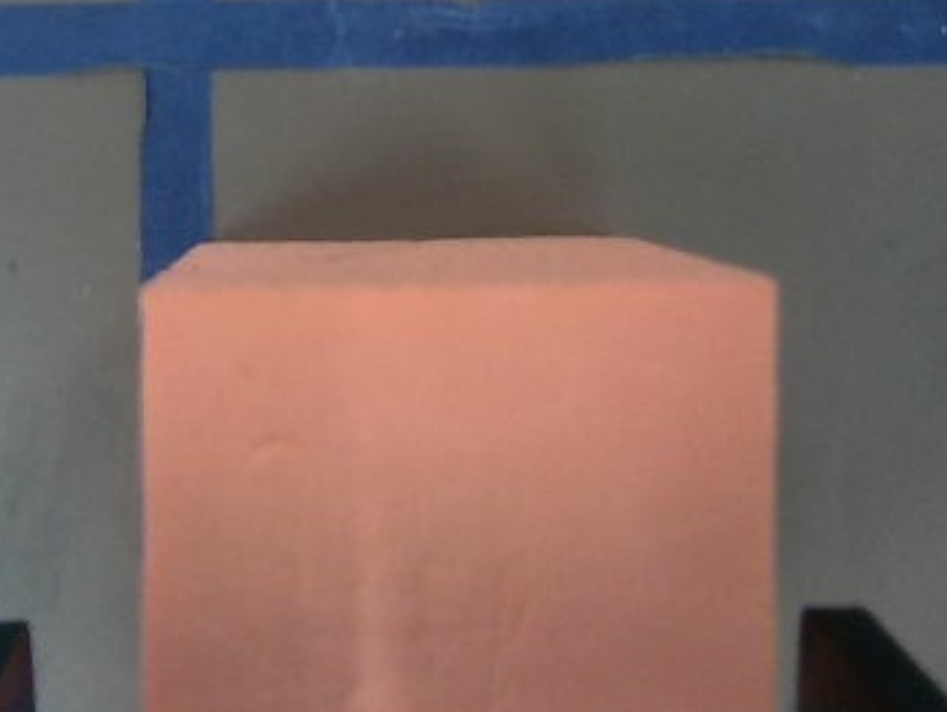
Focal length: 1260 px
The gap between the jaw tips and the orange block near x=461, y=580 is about 5.1 cm.
